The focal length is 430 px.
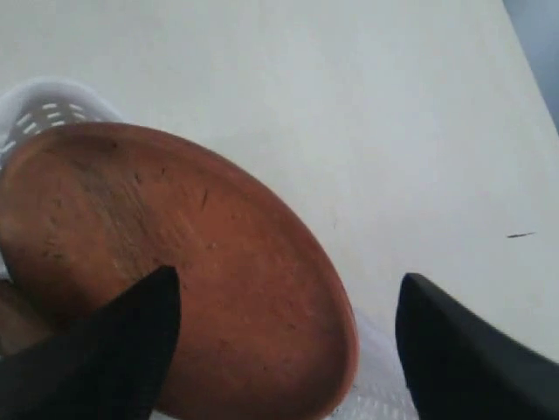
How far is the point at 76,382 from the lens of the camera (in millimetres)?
62

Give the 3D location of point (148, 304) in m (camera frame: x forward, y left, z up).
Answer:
(0.092, 0.028, -0.024)

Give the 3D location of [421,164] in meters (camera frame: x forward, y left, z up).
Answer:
(0.293, -0.097, 0.019)

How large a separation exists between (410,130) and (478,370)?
0.791ft

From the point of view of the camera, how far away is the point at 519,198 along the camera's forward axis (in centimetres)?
31.4

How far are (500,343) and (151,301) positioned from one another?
71mm

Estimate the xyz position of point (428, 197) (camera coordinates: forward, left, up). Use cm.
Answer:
(29.0, -10.1, -0.3)

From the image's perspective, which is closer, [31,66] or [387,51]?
[31,66]

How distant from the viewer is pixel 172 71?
0.253m

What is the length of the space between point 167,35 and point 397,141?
0.161 meters

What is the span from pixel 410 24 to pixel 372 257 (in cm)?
16.9

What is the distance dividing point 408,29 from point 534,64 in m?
0.119

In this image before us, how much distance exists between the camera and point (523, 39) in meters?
0.349

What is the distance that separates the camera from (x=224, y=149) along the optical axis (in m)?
0.254

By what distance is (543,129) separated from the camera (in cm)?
33.3

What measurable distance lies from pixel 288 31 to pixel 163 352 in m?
0.232

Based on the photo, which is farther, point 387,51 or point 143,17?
point 387,51

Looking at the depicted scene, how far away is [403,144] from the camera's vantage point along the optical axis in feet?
0.957

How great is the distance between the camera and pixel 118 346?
0.075m

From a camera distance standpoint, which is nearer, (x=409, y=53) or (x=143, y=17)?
(x=143, y=17)

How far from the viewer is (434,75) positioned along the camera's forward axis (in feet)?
1.015
